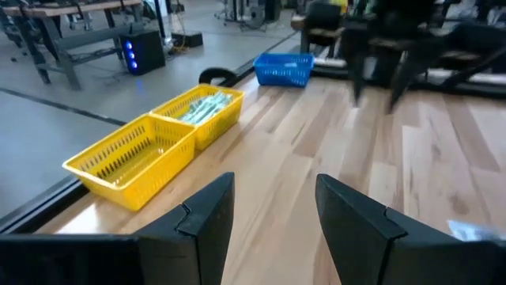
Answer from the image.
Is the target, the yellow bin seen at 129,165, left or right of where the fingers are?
Left
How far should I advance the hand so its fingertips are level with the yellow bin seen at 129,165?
11.0 inches
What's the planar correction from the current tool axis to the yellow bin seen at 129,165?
8.4 inches to the left, then 4.5 inches down
